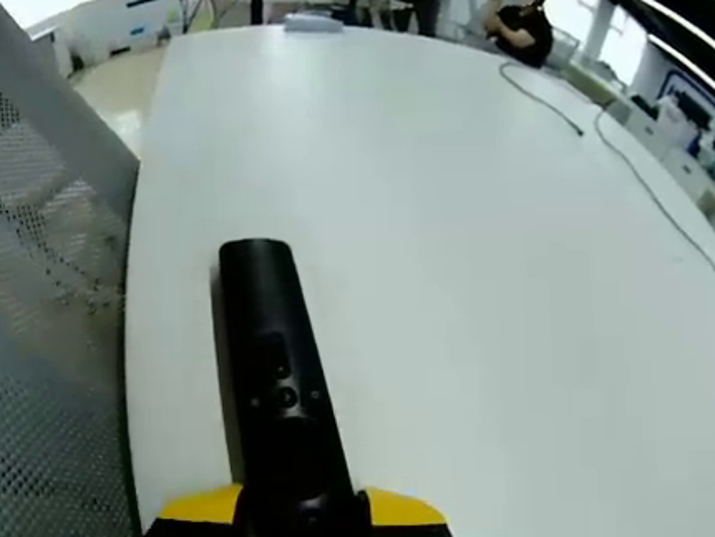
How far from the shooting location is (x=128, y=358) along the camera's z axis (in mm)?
129

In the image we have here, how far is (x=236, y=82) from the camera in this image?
0.348 m

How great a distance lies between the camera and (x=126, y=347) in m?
0.133

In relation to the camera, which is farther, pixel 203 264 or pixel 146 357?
pixel 203 264

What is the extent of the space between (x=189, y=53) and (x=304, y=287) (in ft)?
1.644

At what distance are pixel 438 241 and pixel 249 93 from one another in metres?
0.256

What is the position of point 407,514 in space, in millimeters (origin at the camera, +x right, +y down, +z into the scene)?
(16, 65, 77)

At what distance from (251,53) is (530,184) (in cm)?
41.3

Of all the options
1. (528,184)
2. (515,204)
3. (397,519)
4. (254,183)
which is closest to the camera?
(397,519)

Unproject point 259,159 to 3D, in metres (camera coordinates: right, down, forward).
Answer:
(-0.068, -0.081, 0.240)

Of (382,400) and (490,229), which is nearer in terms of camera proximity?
(382,400)

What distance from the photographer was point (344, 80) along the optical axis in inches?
15.13

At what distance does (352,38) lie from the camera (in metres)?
0.574

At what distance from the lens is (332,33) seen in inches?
23.05

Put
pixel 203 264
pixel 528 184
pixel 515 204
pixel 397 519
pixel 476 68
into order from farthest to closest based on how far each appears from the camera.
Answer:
pixel 476 68 > pixel 528 184 > pixel 515 204 > pixel 203 264 > pixel 397 519

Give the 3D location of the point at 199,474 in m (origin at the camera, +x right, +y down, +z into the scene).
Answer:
(-0.058, 0.077, 0.106)

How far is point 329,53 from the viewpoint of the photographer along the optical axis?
1.533 feet

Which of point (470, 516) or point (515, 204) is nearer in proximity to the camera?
point (470, 516)

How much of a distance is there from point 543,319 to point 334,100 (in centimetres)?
28.0

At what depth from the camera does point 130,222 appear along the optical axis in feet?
0.666

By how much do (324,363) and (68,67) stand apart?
464.4 centimetres

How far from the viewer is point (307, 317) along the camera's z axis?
0.145 metres

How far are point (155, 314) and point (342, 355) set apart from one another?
0.092 metres
